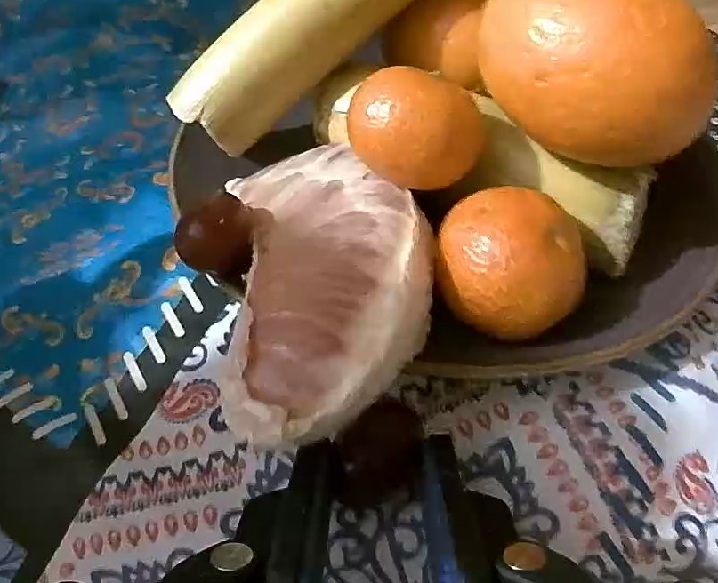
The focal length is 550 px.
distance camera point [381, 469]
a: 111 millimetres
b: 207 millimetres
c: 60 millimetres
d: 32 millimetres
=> a
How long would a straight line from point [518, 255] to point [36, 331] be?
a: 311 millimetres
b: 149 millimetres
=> b
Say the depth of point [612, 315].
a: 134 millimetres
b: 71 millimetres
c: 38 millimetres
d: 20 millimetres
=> a
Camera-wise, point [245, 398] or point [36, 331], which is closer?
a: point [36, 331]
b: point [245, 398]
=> b
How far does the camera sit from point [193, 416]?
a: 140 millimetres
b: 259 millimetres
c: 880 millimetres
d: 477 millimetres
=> a
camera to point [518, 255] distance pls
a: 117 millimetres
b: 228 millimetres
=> a
